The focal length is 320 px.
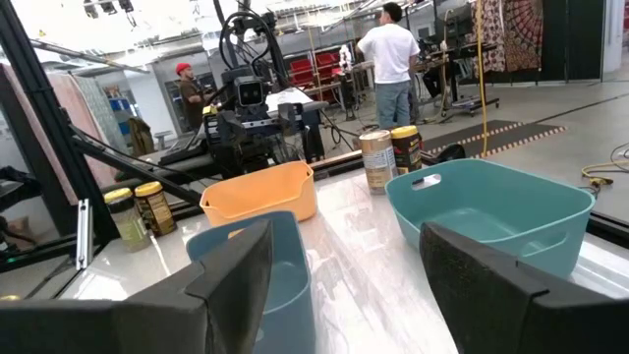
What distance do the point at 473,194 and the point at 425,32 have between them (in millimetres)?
4361

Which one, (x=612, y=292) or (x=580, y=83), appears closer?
(x=612, y=292)

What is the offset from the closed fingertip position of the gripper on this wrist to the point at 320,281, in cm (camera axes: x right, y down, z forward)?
(-0.9, 10.4, 26.9)

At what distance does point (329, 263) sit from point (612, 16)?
5.404 meters

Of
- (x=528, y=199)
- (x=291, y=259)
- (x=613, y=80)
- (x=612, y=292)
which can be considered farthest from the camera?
(x=613, y=80)

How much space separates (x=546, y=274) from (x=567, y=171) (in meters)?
2.658

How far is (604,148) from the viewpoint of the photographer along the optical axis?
2.357m

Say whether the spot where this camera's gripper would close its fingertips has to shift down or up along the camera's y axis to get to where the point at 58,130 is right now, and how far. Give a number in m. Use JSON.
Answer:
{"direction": "up", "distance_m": 0.112}

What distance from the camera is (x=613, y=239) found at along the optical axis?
34.9 cm

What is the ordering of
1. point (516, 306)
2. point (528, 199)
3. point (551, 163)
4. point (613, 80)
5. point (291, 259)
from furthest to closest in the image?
1. point (613, 80)
2. point (551, 163)
3. point (291, 259)
4. point (528, 199)
5. point (516, 306)

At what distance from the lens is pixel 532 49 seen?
4.317m

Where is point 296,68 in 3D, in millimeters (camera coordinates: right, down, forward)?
(-311, -1451, 4193)

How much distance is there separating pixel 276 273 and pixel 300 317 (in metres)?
0.141

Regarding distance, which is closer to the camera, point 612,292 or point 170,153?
point 612,292

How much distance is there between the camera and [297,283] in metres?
0.381

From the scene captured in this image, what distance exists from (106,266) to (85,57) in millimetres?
4103

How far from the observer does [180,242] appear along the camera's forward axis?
618 millimetres

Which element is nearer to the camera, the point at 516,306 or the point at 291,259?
the point at 516,306

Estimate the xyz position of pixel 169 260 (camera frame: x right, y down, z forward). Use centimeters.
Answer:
(-26.3, 14.3, 55.3)

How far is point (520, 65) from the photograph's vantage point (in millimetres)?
4464

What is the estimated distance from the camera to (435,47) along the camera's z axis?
3.896 m

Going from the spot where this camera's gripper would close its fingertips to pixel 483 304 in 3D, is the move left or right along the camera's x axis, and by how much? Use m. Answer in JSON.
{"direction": "right", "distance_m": 0.027}

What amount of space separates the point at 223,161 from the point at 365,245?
807mm

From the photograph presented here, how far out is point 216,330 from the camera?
6.2 centimetres

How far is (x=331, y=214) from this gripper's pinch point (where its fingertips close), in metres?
0.435

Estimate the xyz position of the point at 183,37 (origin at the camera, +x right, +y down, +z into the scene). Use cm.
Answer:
(-165.8, -170.5, 383.0)

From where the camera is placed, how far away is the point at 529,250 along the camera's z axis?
30.1 cm
